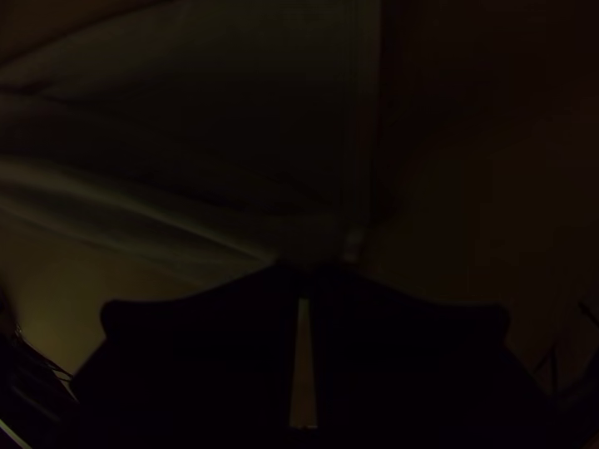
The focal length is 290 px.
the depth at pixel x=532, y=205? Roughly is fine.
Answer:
Approx. 0.16 m.
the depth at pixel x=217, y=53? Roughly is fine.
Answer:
Approx. 0.11 m.
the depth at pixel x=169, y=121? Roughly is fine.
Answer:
Approx. 0.12 m.
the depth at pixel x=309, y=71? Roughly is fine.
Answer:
Approx. 0.11 m.
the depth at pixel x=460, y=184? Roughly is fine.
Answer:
Approx. 0.16 m.
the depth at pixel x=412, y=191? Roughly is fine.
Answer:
Approx. 0.16 m.
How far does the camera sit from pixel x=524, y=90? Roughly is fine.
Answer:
Approx. 0.13 m.
